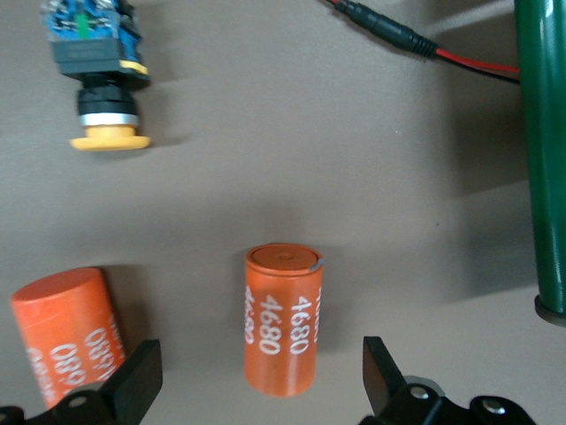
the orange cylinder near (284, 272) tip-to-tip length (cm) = 9
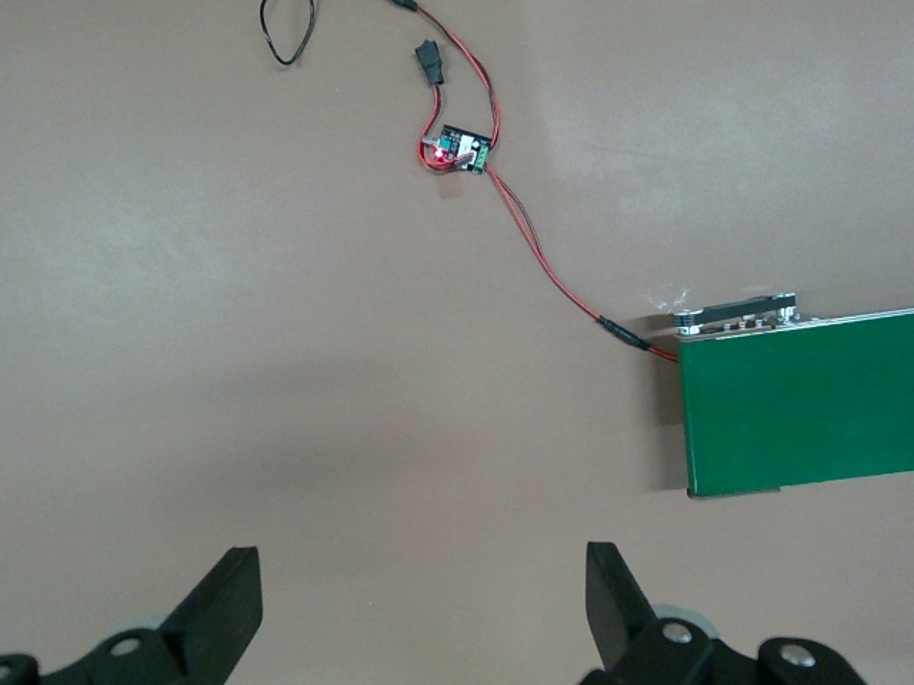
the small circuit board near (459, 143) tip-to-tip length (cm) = 5
